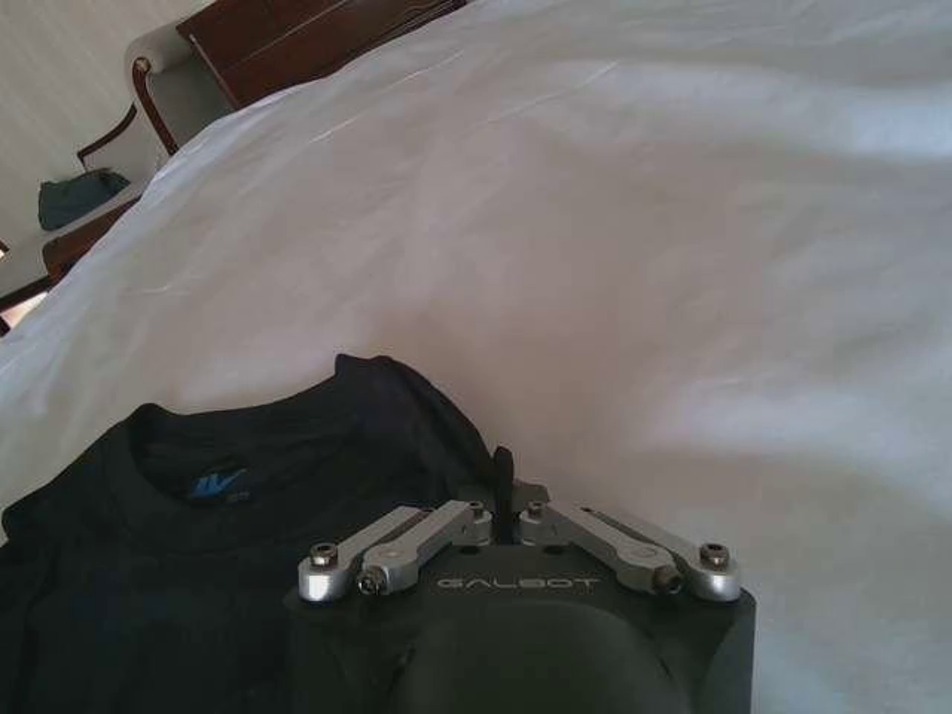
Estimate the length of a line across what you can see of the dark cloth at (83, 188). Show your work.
True span ≈ 43.6 cm
Opposite edges: (38, 211), (116, 172)
Span in pixels = √((116 − 38)² + (211 − 172)²) = 87 px
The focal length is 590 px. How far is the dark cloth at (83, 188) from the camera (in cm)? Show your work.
Depth = focal length × true span / span in pixels = 590 × 43.6 / 87 = 295.7 cm
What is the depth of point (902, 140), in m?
0.26
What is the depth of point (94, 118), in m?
3.15
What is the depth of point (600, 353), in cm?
24.9
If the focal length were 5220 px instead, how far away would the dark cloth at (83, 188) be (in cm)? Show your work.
Depth = focal length × true span / span in pixels = 5220 × 43.6 / 87 = 2616.0 cm
